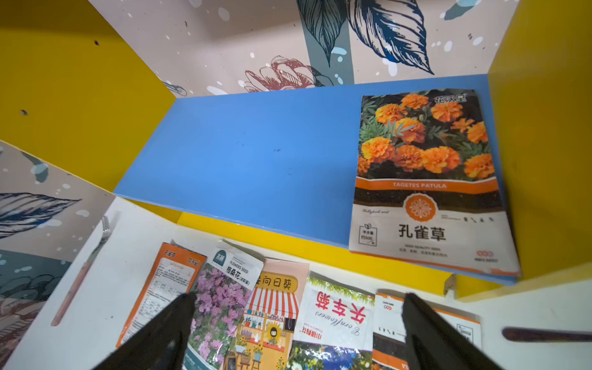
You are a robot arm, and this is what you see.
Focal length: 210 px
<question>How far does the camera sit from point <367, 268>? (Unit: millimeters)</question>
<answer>300 millimeters</answer>
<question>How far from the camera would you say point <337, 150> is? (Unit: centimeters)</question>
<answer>23.5 centimeters</answer>
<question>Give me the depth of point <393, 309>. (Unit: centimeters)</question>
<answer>27.0 centimeters</answer>
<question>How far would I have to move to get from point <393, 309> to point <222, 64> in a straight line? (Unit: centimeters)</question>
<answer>56.4 centimeters</answer>
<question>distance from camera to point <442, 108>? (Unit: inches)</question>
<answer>8.5 inches</answer>
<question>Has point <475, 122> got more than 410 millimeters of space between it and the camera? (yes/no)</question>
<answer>No</answer>
